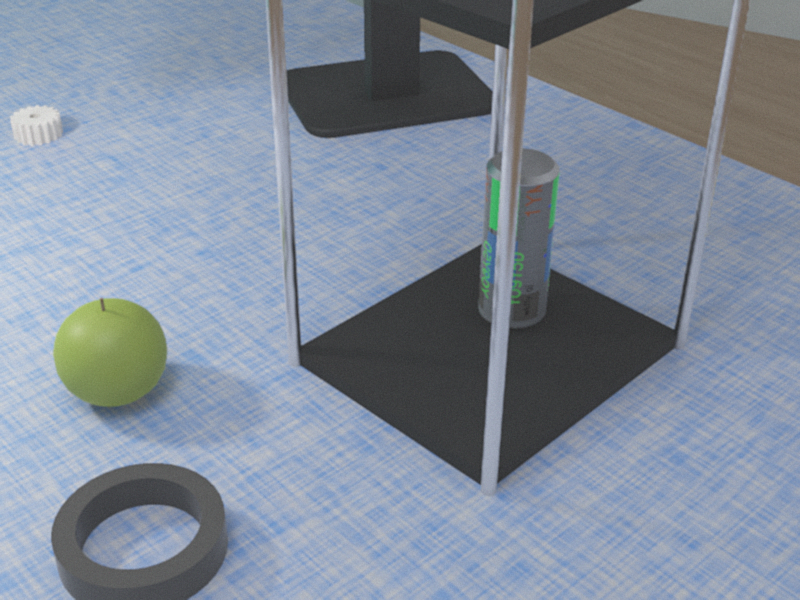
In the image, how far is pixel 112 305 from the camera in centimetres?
78.9

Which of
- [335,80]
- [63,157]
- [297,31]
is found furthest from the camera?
[297,31]

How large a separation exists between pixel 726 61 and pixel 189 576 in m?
0.472

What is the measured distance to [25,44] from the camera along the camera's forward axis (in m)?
1.369

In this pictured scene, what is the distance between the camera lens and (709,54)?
3317 mm

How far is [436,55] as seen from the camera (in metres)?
1.323

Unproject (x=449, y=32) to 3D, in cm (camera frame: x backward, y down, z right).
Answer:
(-344.7, -82.3, 15.2)

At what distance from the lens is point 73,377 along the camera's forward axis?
2.534ft

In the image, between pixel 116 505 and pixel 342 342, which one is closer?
pixel 116 505

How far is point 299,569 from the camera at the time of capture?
27.01 inches

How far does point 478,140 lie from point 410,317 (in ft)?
1.122

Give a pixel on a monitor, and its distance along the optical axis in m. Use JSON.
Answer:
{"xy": [386, 83], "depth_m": 1.211}

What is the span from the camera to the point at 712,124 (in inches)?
30.13

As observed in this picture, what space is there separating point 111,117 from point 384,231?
0.376 meters

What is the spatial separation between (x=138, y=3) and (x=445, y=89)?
0.493 meters

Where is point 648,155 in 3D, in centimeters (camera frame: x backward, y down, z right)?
(-113.8, -14.7, 25.3)

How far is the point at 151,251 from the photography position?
98.3cm

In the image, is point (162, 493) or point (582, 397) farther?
point (582, 397)
